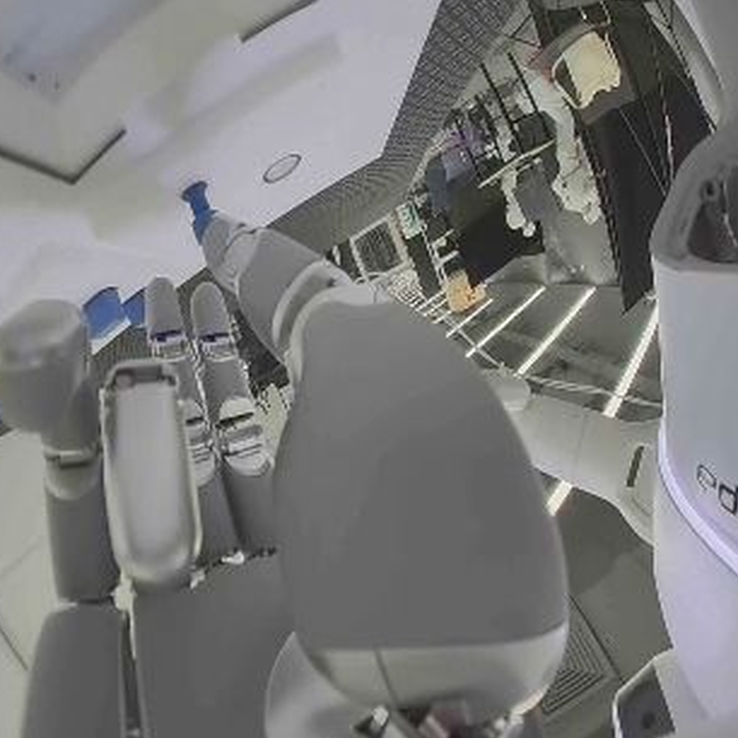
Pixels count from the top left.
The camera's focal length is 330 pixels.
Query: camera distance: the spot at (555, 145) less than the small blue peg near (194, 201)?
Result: no
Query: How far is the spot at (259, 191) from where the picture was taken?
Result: approximately 172 mm
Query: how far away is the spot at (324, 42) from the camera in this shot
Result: approximately 92 mm
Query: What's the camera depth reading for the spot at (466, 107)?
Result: approximately 1878 mm
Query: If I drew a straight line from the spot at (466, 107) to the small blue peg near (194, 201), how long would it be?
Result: approximately 2334 mm
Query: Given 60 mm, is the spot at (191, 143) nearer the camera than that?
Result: no
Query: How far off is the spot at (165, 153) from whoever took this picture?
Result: approximately 85 mm
